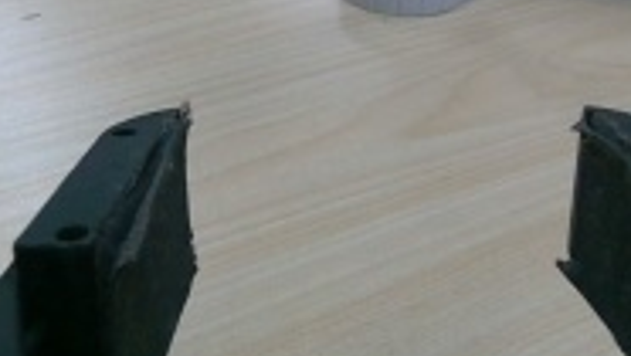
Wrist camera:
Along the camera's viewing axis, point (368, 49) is 292 mm out.
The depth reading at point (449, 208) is 213 mm.
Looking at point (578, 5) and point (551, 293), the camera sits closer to point (551, 293).
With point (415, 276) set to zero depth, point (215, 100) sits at 68 mm.
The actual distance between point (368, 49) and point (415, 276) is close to 127 mm.
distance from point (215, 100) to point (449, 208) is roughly 94 mm
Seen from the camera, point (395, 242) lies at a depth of 201 mm.
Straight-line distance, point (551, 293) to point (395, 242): 42 mm.
